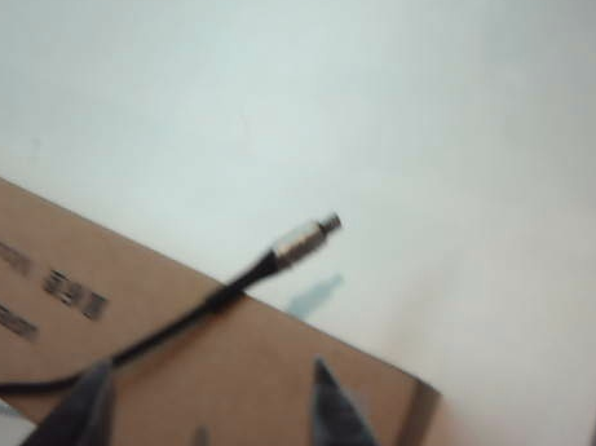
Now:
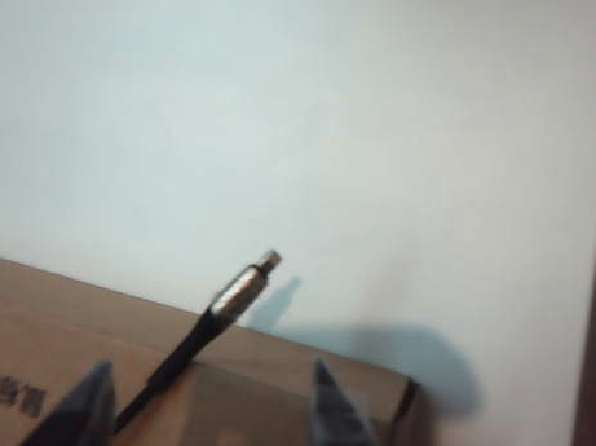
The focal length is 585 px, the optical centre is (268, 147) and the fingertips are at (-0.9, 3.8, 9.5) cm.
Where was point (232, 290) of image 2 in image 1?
[295, 237]
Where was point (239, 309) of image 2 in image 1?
[298, 256]
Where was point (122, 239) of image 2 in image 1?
[188, 214]
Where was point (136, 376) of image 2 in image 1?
[194, 293]
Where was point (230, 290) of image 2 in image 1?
[293, 237]
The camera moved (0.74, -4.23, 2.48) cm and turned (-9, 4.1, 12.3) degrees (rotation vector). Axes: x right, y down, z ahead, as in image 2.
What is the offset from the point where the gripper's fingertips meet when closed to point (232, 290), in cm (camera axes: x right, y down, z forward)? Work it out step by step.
Match in image 1: (295, 237)
Lens distortion: small
Without the rotation = (295, 237) rotated by (9, -4.1, -12.3) degrees = (262, 142)
Parallax in y = 142 - 290 = -148 px
Pixels from centre = 142 - 147 = -5 px
Depth = (focal length · move down - pixels from centre · move ahead) / parallax = (585 · (-4.23) - (-5) · 2.48) / (-148) = (-2474.55 - (-12.4)) / (-148) = -2462.15 / (-148) = 16.6 cm
Right of the camera = (x - centre x) · depth / focal length = (232 - 268) · 16.6 / 585 = -1.0 cm
Down from the camera = (y - centre y) · depth / focal length = (290 - 147) · 16.6 / 585 = 4.1 cm
From the fingertips = (right, down, depth) - fingertips = (-1.0, 4.1, 16.6) - (-0.9, 3.8, 9.5) = (-0.1, 0.3, 7.1) cm
Is that point where the fingertips would close? no
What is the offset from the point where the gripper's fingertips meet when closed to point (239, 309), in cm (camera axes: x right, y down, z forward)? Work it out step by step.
Match in image 1: (298, 256)
Lens distortion: small
Without the rotation = (298, 256) rotated by (9, -4.1, -12.3) degrees = (269, 159)
Parallax in y = 159 - 309 = -150 px
Pixels from centre = 159 - 147 = 12 px
Depth = (focal length · move down - pixels from centre · move ahead) / parallax = (585 · (-4.23) - 12 · 2.48) / (-150) = (-2474.55 - 29.76) / (-150) = -2504.31 / (-150) = 16.7 cm
Right of the camera = (x - centre x) · depth / focal length = (239 - 268) · 16.7 / 585 = -0.8 cm
Down from the camera = (y - centre y) · depth / focal length = (309 - 147) · 16.7 / 585 = 4.6 cm
From the fingertips = (right, down, depth) - fingertips = (-0.8, 4.6, 16.7) - (-0.9, 3.8, 9.5) = (0.1, 0.8, 7.2) cm
Is that point where the fingertips would close? no
